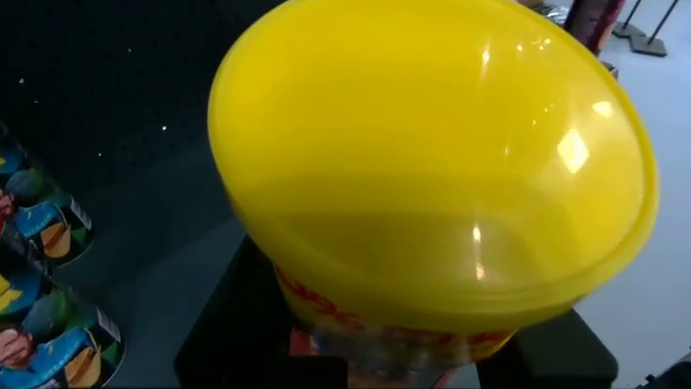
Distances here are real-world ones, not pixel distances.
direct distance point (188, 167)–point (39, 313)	265 millimetres
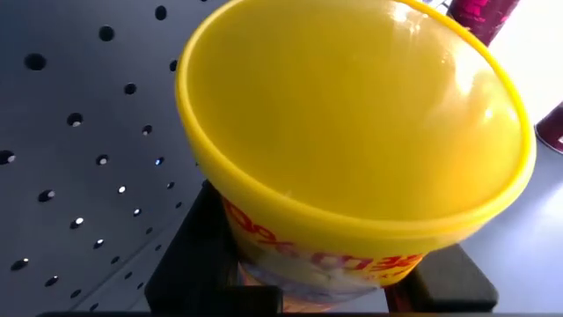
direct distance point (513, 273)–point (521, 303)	24 millimetres
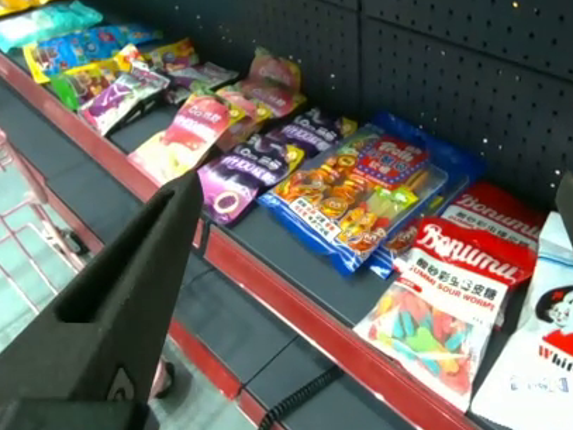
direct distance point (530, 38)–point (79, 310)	517 millimetres
